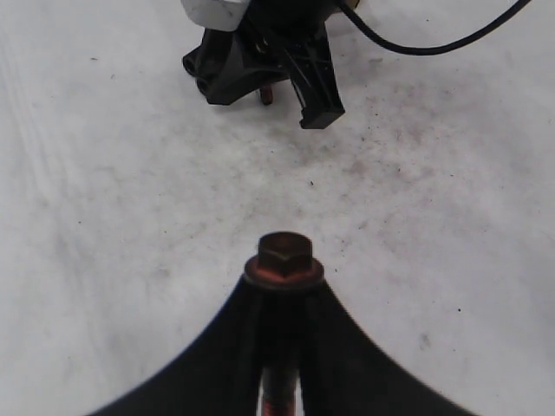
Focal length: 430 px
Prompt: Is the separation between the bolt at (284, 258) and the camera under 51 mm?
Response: no

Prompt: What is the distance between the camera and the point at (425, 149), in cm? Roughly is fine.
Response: 37 cm

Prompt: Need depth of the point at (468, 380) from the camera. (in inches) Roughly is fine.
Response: 11 in

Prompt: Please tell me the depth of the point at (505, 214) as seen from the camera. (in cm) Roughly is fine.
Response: 35 cm

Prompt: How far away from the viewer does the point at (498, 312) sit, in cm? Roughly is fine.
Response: 31 cm

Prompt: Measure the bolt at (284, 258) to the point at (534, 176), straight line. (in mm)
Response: 359 mm

